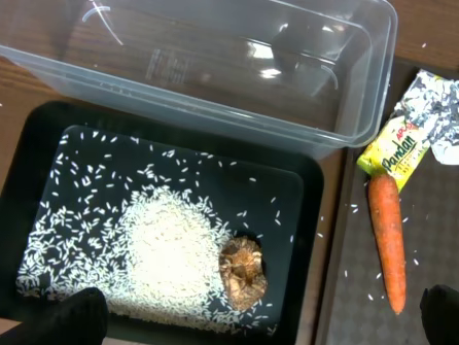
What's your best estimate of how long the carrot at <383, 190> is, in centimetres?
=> 13.5 cm
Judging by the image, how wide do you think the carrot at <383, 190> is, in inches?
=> 0.9 in
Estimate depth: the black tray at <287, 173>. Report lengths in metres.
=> 0.342 m
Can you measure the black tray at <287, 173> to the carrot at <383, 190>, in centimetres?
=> 9.5 cm
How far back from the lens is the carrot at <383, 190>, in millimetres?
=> 321 mm
